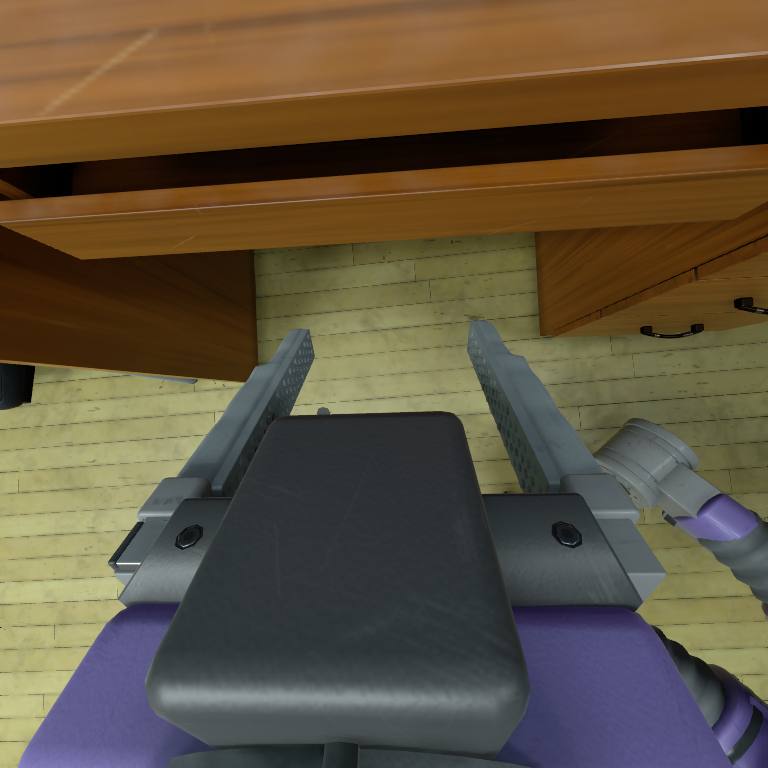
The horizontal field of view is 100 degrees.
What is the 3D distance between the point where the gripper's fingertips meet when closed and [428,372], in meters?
0.72

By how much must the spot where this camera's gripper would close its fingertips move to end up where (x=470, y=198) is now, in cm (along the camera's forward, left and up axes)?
(4.7, -5.5, 10.1)

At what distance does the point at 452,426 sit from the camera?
48mm

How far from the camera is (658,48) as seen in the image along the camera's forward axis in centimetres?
11.8

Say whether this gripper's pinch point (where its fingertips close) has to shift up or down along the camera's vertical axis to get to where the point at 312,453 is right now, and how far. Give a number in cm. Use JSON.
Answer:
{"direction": "down", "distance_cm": 3.3}

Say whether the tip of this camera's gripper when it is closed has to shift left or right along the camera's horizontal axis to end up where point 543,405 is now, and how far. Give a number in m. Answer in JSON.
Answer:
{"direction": "right", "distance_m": 0.047}

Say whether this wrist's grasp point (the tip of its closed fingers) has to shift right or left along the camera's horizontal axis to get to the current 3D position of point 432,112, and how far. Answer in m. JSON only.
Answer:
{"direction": "right", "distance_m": 0.018}

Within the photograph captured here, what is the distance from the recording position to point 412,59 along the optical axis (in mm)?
124

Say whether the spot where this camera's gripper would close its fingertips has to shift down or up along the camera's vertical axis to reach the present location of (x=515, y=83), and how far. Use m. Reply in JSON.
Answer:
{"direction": "up", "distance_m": 0.093}

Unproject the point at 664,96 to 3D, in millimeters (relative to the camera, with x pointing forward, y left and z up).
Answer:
(131, -114, 117)

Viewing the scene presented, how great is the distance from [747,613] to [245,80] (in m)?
1.36

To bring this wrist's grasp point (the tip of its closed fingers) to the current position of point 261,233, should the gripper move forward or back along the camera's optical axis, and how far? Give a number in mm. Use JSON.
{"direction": "forward", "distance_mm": 84}

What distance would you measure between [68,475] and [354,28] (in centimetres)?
127.4

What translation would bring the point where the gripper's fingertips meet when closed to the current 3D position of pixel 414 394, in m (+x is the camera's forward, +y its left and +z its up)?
(0.708, -0.081, -0.052)

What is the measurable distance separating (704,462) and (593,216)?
0.94 metres

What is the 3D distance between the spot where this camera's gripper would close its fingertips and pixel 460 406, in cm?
73.3

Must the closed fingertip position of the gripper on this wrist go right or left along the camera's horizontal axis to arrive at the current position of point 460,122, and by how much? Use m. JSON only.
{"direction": "right", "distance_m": 0.031}

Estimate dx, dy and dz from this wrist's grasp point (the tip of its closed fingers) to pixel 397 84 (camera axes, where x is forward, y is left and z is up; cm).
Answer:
(-4.3, -0.3, 9.3)

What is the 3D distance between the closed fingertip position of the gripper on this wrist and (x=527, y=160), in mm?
170

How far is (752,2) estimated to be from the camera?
11.7 cm
